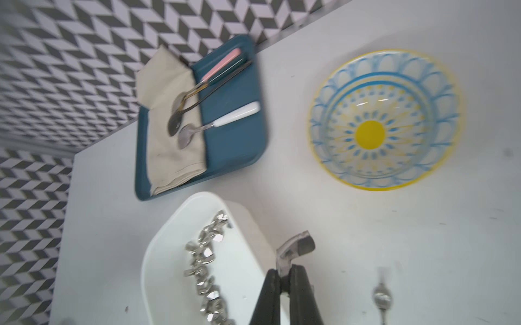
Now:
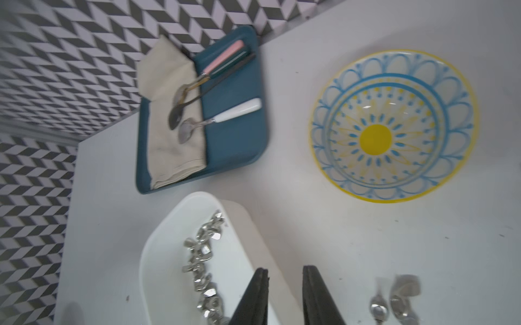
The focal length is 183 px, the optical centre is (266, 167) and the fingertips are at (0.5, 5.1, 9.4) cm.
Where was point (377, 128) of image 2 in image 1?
[371, 124]
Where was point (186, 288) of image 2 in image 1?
[189, 292]
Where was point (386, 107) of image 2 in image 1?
[378, 103]
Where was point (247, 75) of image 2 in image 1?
[245, 80]
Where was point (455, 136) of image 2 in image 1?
[443, 126]
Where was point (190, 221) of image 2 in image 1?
[191, 224]
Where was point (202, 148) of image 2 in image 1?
[202, 152]
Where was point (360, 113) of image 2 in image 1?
[354, 110]
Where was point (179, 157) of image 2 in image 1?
[179, 162]
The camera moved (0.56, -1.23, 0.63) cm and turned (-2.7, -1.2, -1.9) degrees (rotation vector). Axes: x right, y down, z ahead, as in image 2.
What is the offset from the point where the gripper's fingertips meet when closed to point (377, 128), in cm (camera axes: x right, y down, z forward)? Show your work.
In image 1: (371, 124)
Lens distortion: small
Without the rotation = (371, 124) rotated by (2.7, 1.2, 1.9) degrees = (379, 118)
Disparity in y = 118 - 128 = -10 px
Pixels from centre = 118 - 167 = -49 px
Depth = (focal length * move down - pixels from centre * move ahead) / disparity = (183 * (-1.23) - (-49) * 0.63) / (-10) = (-225.09 - (-30.87)) / (-10) = -194.22 / (-10) = 19.4 cm
Right of the camera ≈ 11.7 cm
Down from the camera ≈ -3.9 cm
Offset = (right, down, depth) - fingertips = (11.7, -3.9, 19.4) - (0.5, 5.1, 9.4) = (11.2, -9.0, 10.0) cm
Between the fingers? no
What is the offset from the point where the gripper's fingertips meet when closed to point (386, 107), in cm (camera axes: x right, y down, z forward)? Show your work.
In image 1: (378, 103)
Lens distortion: small, but non-square pixels can throw off triangulation
Depth ≈ 18.3 cm
Right of the camera ≈ 12.0 cm
Down from the camera ≈ -5.6 cm
Offset = (right, down, depth) - fingertips = (12.0, -5.6, 18.3) - (0.5, 5.1, 9.4) = (11.5, -10.7, 8.9) cm
Between the fingers? no
